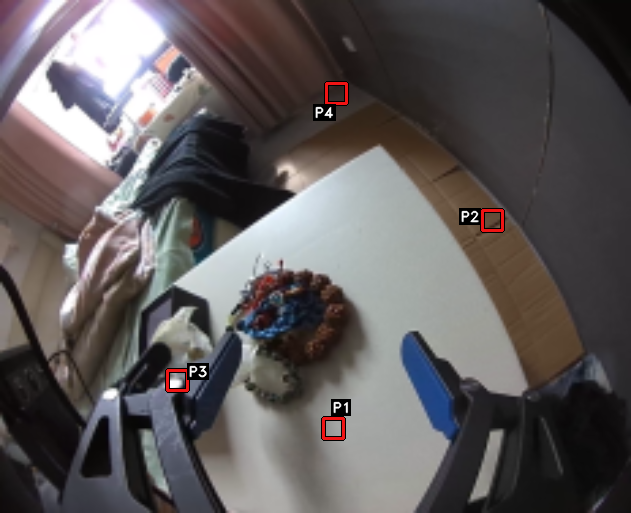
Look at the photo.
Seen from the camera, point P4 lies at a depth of 47.8 in.
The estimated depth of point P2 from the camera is 21.6 in.
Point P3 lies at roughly 2.8 in from the camera.
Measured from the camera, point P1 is 6.5 in away.
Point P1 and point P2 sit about 26.4 in from each other.
